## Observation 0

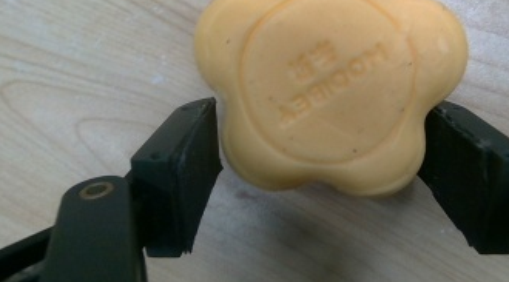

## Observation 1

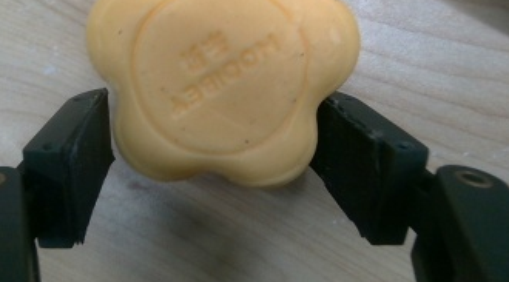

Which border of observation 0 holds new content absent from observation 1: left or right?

left

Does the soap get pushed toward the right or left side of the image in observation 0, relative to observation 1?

right

